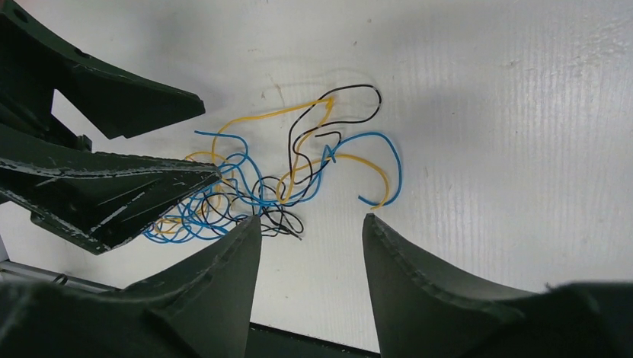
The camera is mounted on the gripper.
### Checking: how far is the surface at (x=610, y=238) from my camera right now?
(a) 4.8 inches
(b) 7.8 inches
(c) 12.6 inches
(b)

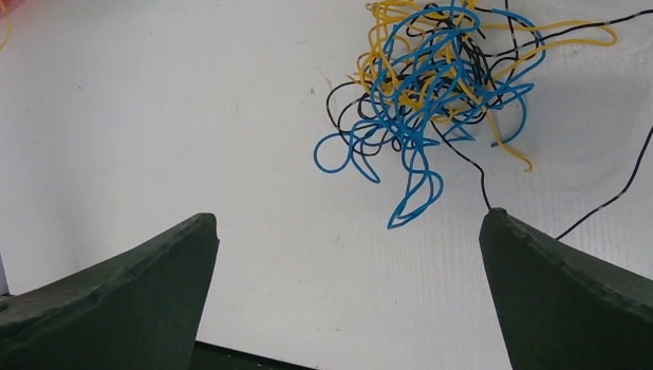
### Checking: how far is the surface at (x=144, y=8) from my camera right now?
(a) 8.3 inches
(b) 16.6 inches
(b)

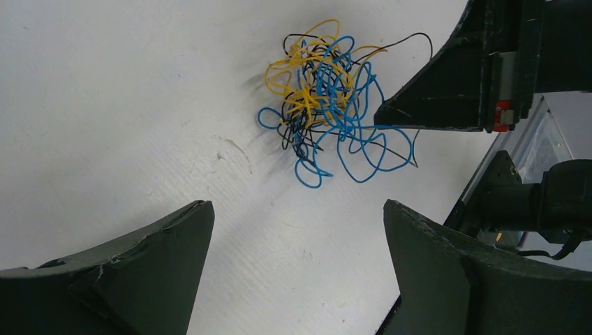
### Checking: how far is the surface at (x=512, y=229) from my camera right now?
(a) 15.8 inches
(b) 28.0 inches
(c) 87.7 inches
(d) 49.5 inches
(a)

